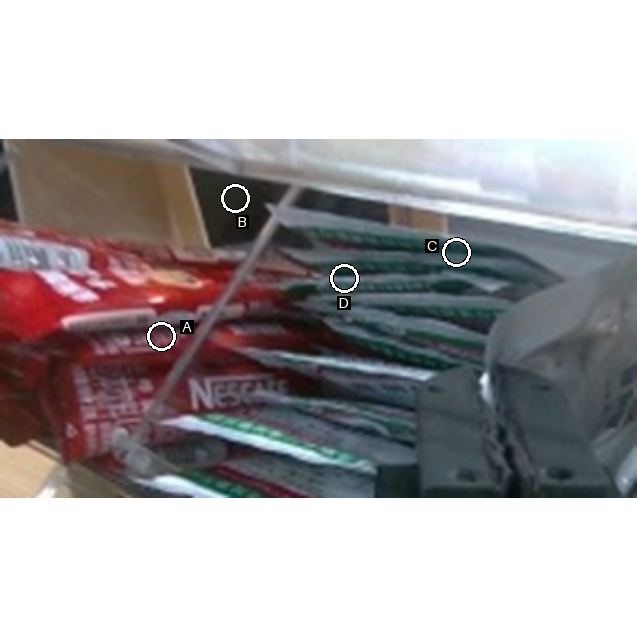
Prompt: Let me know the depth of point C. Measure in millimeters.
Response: around 166 millimetres

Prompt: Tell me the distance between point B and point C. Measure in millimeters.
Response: around 189 millimetres

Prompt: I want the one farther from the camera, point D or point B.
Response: point B

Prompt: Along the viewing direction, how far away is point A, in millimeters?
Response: around 179 millimetres

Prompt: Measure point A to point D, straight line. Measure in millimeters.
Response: around 48 millimetres

